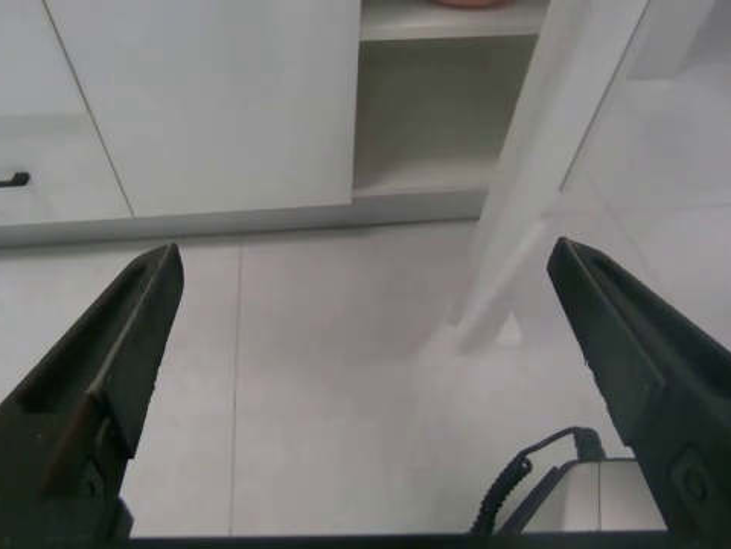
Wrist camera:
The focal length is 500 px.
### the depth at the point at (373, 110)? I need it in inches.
I'd say 40.6 inches.

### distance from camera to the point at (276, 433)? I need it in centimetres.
72.1 centimetres, roughly.

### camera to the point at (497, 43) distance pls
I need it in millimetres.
About 1230 millimetres.

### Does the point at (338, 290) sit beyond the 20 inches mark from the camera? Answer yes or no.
yes

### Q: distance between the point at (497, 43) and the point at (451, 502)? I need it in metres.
1.049 metres or so.

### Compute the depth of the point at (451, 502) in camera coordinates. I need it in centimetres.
Close to 68.0 centimetres.

